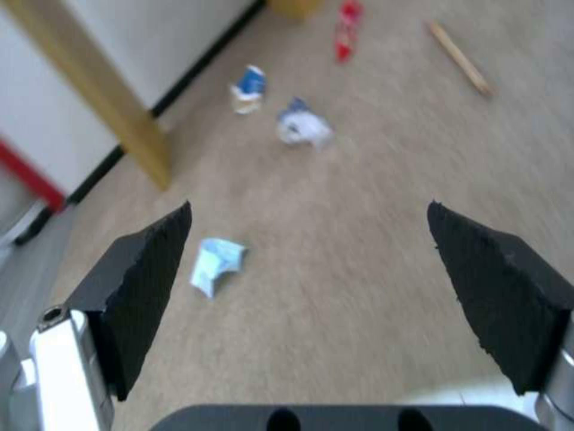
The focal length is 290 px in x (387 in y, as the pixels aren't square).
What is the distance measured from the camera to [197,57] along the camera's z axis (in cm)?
138.8

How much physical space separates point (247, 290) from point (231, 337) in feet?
0.23

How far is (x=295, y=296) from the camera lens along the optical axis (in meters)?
0.47

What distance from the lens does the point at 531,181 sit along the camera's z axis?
1.197 feet

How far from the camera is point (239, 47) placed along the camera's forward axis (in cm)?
127.3

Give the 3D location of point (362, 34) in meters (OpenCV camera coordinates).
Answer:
(0.202, -0.360, 0.763)

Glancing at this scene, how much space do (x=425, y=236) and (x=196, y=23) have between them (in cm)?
131.6

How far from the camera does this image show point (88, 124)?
1326 mm

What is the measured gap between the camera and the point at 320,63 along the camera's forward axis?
0.81m

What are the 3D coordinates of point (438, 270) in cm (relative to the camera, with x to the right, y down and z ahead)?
(19.8, 5.5, 37.3)

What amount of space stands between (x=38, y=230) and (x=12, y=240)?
113 mm

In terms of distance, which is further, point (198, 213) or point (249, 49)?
point (249, 49)

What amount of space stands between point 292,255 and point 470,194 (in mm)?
286

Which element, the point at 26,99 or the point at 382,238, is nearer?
the point at 382,238

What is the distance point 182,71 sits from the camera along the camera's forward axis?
1389 millimetres

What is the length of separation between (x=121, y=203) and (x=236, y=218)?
0.69 m

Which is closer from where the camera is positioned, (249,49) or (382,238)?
(382,238)

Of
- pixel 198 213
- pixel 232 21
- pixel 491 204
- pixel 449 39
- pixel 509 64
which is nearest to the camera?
pixel 491 204

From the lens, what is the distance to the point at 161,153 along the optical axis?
104.7 centimetres

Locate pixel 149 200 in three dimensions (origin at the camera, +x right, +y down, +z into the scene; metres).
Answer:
(-0.470, -0.036, 0.978)

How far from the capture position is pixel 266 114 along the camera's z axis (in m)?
0.83

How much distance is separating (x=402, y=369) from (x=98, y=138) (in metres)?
1.51

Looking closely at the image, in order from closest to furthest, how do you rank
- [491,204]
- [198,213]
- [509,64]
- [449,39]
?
1. [491,204]
2. [509,64]
3. [449,39]
4. [198,213]
